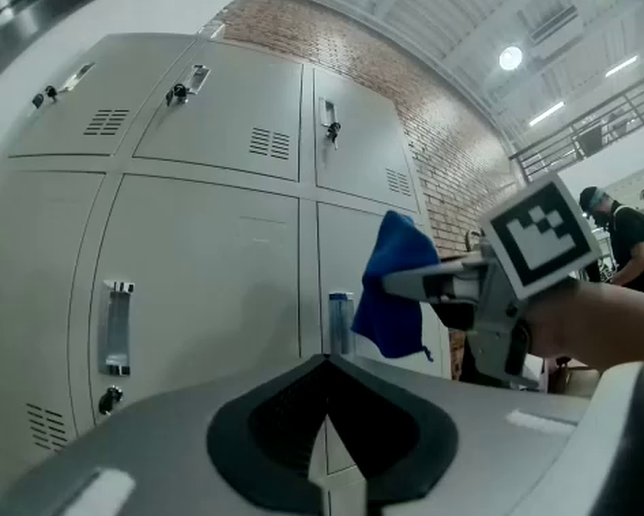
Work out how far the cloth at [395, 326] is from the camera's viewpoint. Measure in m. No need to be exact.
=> 0.21 m
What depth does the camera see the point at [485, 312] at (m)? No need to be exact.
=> 0.12 m
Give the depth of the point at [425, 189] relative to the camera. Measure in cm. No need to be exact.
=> 146 cm
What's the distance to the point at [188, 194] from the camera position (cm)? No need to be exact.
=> 25 cm
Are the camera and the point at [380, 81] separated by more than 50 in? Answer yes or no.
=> yes
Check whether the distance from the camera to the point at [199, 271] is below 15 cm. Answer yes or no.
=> no
